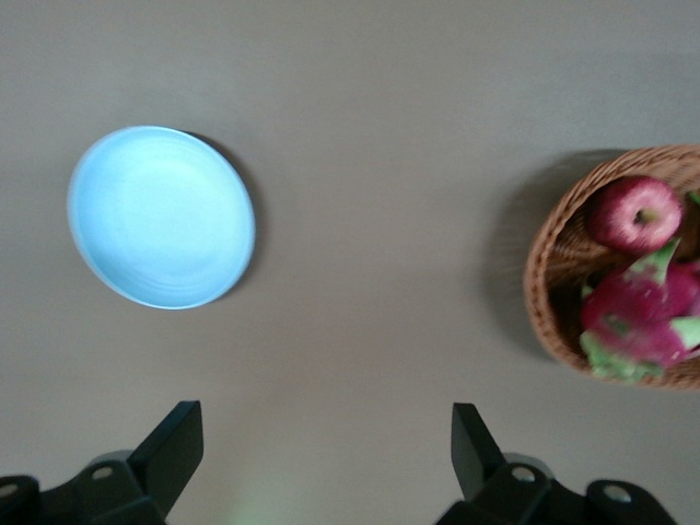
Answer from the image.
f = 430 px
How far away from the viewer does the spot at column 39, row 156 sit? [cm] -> Around 45.6cm.
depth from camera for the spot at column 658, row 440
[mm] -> It's roughly 534mm from the lens.
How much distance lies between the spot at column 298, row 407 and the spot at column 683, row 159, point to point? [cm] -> They're about 48.6cm apart.
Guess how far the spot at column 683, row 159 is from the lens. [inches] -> Close to 15.1in.
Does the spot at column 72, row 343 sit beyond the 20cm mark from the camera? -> Yes
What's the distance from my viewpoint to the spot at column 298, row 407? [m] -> The spot at column 298, row 407 sits about 0.535m away.
